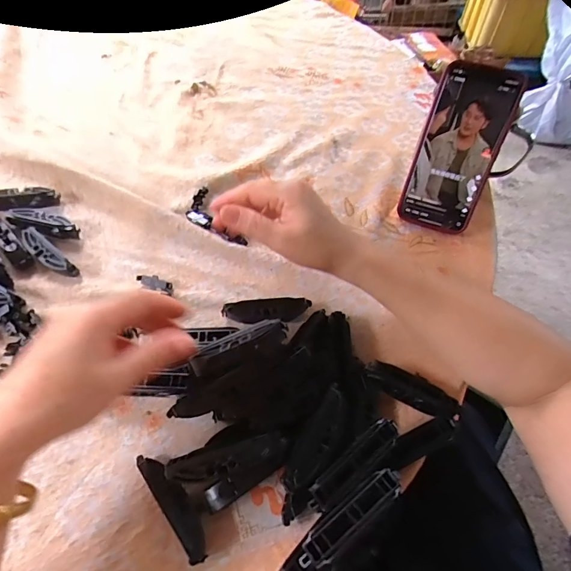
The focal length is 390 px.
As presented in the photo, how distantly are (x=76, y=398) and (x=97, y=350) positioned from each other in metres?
0.027

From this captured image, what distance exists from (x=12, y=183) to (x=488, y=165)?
0.512 meters

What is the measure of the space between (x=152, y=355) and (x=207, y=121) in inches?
14.72

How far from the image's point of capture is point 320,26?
0.626 m

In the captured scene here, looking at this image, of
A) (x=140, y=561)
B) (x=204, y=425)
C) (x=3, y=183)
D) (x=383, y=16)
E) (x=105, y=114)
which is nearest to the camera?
(x=140, y=561)

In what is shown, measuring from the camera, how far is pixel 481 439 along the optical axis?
0.514 meters

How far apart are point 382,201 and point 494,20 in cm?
109.4

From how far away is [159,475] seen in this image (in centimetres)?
27.4

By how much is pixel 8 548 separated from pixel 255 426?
0.593ft

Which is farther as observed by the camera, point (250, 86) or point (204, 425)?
point (250, 86)

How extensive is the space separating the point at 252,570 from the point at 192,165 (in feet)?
1.316

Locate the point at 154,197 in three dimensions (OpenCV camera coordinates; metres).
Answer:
(-0.148, -0.099, 0.436)

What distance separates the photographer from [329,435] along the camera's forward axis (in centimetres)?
28.1

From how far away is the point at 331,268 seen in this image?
0.313 meters

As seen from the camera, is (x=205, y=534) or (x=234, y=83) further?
(x=234, y=83)

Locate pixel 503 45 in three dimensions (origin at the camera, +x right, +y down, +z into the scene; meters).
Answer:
(0.655, -0.718, 1.158)

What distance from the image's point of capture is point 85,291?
0.367 m

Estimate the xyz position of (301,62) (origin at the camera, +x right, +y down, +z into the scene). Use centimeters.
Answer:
(2.4, -33.5, 57.9)

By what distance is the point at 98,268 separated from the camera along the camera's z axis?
0.383 meters

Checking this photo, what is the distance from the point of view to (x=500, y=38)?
116.2 cm

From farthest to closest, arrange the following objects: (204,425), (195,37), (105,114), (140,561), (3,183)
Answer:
(195,37)
(105,114)
(3,183)
(204,425)
(140,561)

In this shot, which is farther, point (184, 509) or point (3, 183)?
point (3, 183)

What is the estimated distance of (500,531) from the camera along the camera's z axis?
470 millimetres
